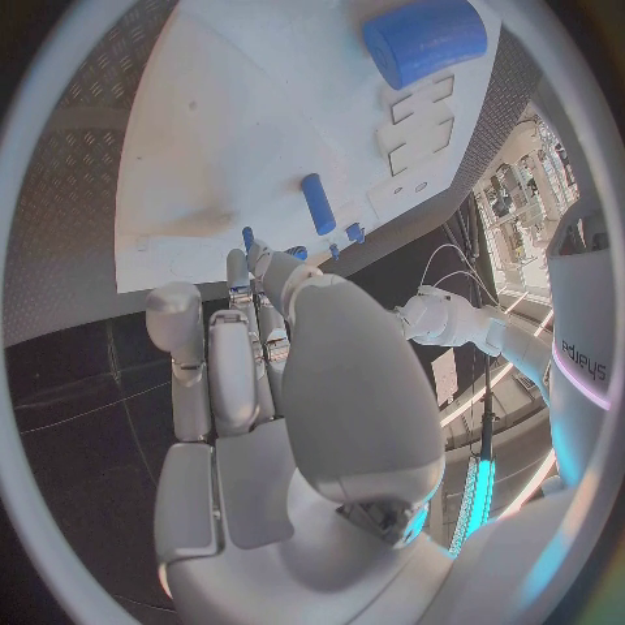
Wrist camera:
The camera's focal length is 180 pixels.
The spot at pixel [208, 143] sits 7.5 cm from the camera.
Between the spot at pixel [383, 173] and the small blue peg at [317, 203], the one closer to the camera is the small blue peg at [317, 203].
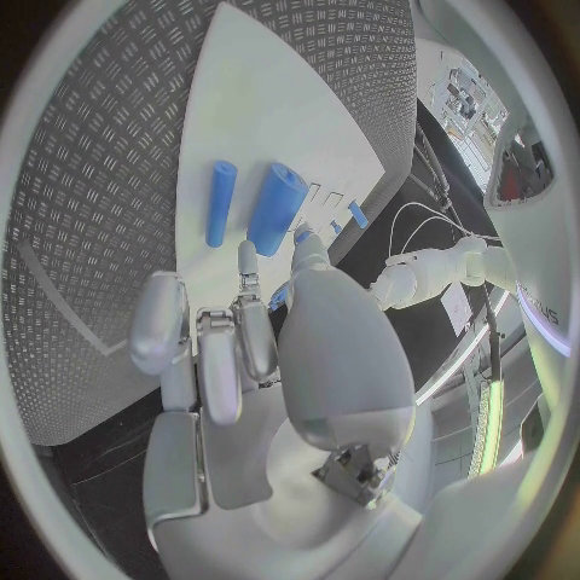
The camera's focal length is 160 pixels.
The thin blue cylinder at [221, 201] sits 8.8 cm from the camera.
Between the spot at pixel [201, 180] and the spot at pixel [199, 221], the one closer to the camera is the spot at pixel [201, 180].
